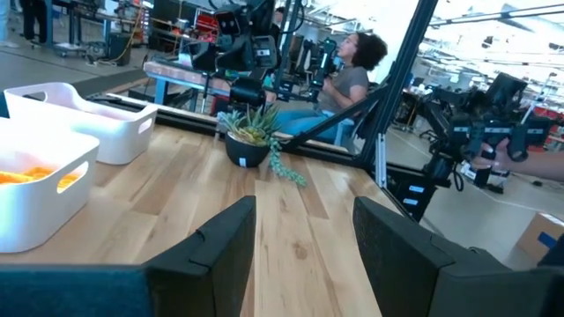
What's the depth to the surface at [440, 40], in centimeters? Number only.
405.0
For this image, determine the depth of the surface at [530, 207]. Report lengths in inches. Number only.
155.9
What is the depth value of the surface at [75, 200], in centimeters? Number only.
33.4
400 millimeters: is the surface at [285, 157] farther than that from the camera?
yes
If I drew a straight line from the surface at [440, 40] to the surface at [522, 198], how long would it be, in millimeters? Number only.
2677
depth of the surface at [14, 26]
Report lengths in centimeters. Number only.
445.5
